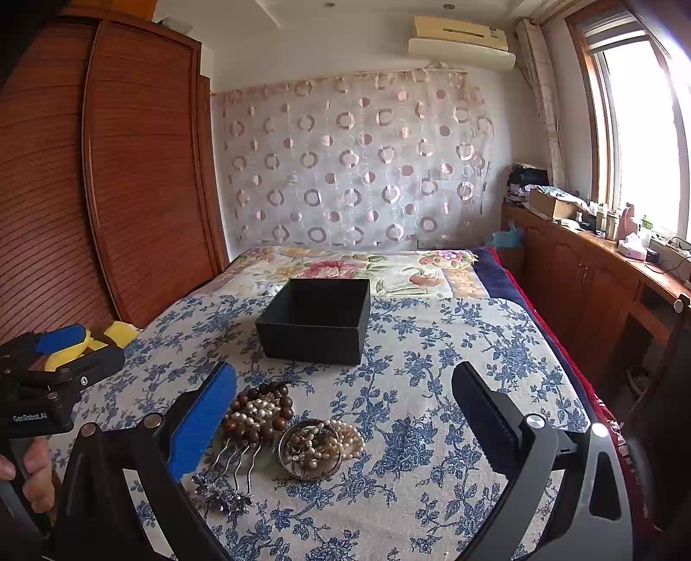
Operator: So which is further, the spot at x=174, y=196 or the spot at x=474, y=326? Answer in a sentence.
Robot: I think the spot at x=174, y=196.
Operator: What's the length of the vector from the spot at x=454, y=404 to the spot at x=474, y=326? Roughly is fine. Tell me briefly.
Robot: About 16 centimetres.
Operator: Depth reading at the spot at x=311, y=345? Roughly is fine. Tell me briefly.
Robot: 31 centimetres, roughly.
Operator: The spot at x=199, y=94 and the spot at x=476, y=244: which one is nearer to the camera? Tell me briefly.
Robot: The spot at x=199, y=94, I think.
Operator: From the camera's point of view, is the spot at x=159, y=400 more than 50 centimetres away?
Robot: no
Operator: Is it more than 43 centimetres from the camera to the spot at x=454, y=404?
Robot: no
